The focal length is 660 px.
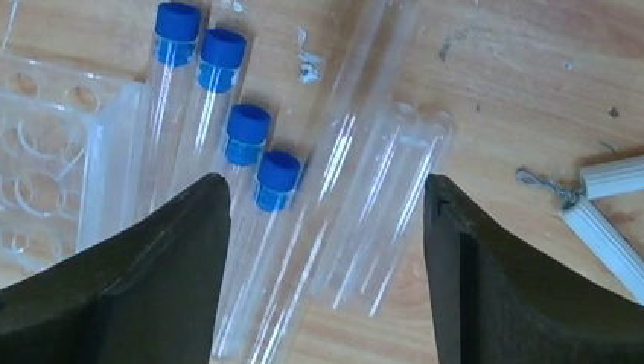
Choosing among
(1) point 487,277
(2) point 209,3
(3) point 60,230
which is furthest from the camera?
(3) point 60,230

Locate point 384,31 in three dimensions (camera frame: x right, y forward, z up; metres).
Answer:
(0.019, 0.197, 0.047)

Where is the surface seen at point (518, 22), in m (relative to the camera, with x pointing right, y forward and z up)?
(0.060, 0.194, 0.049)

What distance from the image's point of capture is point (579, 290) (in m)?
0.084

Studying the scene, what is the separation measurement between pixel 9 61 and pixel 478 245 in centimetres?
16.9

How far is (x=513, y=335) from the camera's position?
0.227 feet

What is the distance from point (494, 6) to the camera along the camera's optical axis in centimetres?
19.2

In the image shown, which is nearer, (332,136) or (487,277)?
(487,277)

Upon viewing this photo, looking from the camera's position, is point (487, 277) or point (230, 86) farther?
point (230, 86)

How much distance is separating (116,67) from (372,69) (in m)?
0.081

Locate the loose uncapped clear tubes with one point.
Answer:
(360, 72)

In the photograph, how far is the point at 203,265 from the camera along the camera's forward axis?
123 mm

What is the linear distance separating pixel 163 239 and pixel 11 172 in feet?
0.473

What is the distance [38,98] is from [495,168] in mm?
150

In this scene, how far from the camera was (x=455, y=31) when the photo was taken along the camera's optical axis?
0.196 metres

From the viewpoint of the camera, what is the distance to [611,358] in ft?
0.148

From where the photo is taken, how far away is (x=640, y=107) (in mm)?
204

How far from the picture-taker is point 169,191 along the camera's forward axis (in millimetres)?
221
